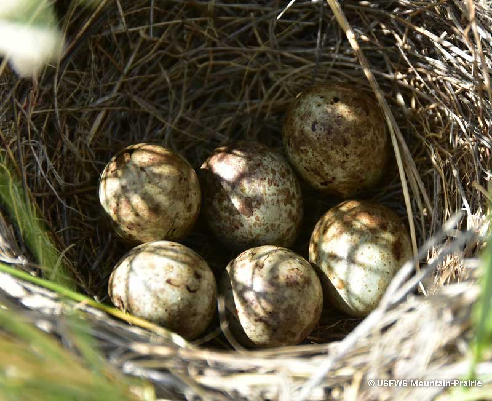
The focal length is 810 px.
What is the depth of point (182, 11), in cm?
14.8
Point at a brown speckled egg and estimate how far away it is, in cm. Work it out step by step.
Location: (358, 253)
Edge pixels: (346, 312), (369, 202)
Size in pixels = sqrt((369 - 346)^2 + (312 - 202)^2) = 112 px
Actual size ≈ 1.8 cm
Distance = focal length * actual size / size in pixels = 810 * 1.8 / 112 = 13.0 cm
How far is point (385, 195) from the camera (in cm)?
14.6
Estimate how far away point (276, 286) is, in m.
0.123
